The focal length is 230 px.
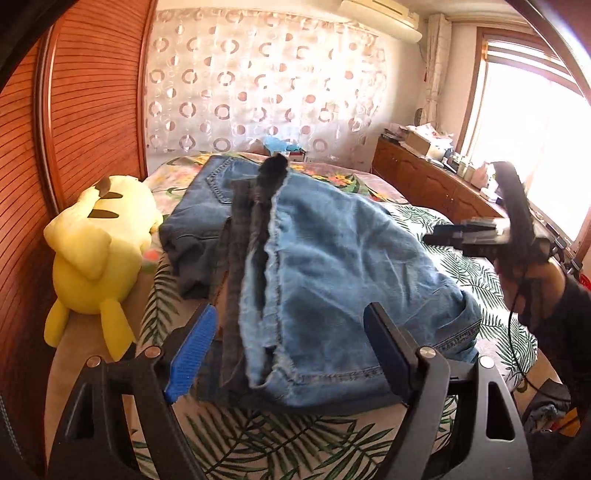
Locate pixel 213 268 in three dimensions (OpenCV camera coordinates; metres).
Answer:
(-0.071, 0.018, 0.203)

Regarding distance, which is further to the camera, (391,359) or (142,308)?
(142,308)

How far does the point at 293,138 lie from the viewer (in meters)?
1.902

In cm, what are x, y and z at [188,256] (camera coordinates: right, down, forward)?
(-9.9, 0.7, 20.8)

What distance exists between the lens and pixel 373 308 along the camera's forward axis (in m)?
0.099

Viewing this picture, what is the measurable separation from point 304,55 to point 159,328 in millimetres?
2122

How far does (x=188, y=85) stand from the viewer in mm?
1391

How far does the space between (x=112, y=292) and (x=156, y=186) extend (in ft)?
2.137

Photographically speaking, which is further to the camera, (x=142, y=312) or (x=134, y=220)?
(x=134, y=220)

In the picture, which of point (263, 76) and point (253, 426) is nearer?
point (253, 426)

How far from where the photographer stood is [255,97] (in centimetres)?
159.9

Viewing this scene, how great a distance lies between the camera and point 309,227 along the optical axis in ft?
0.707

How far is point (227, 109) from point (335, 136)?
1005mm

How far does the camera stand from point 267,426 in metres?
0.140

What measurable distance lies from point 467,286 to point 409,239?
21.0cm

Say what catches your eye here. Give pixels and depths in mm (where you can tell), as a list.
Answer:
- wooden dresser [436, 185]: 1424 mm
- wooden wardrobe [85, 111]
- yellow plush toy [100, 251]: 321 mm
- bed sheet [259, 443]: 127 mm

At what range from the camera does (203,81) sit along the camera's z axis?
140.3 centimetres

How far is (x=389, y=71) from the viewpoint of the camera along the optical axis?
5.082 ft
